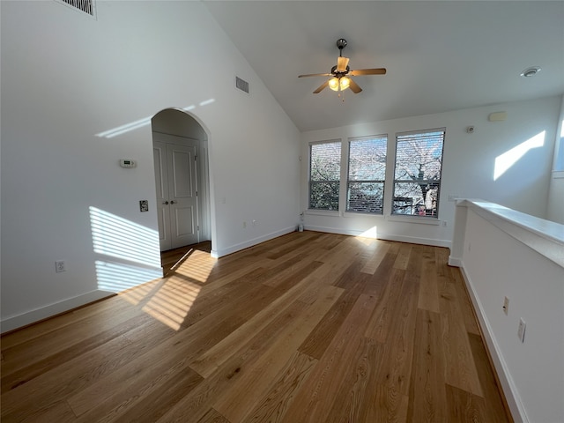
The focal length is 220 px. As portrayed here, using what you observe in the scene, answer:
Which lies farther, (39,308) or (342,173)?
(342,173)

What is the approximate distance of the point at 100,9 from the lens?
2.21m

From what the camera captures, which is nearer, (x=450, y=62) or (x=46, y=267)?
(x=46, y=267)

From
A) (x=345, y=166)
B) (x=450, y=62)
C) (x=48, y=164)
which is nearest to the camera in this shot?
(x=48, y=164)

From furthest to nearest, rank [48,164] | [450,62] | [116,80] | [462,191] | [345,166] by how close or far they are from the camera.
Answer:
[345,166] > [462,191] > [450,62] > [116,80] > [48,164]

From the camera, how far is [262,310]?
217cm

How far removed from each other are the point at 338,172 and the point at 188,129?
3596 millimetres

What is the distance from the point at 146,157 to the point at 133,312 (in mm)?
1763

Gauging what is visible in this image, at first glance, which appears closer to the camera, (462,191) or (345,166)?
(462,191)

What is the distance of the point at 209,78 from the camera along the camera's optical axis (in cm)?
333

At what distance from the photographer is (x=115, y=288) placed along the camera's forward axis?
251cm

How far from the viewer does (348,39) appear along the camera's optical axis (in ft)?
10.4

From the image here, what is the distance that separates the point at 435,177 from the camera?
4410 millimetres

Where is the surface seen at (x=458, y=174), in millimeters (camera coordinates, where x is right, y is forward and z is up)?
(3383, 4133, 717)

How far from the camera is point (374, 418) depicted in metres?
1.17

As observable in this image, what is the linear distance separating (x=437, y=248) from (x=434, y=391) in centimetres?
368

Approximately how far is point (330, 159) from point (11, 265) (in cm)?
547

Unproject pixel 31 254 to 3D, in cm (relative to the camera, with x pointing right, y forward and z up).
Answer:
(-224, 193, -38)

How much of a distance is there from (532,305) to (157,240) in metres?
3.42

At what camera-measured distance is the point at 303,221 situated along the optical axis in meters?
6.09

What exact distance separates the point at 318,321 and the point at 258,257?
74.1 inches

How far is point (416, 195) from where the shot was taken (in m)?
4.64

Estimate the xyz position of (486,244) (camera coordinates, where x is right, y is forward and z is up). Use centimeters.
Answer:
(193, 203, -31)
